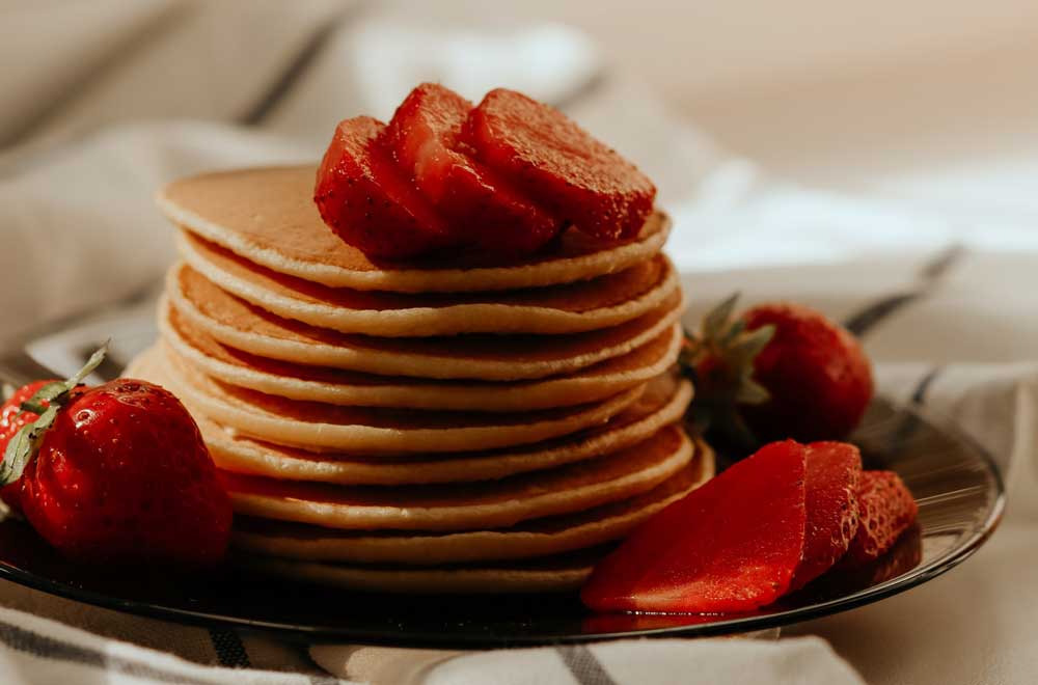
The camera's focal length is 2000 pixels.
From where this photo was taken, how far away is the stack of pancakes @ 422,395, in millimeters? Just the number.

368

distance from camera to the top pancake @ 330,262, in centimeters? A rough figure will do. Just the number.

37

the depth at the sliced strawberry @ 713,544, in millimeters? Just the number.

371

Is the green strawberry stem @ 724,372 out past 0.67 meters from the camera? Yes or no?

No.

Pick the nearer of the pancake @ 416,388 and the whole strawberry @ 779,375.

pancake

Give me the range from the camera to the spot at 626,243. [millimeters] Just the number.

391

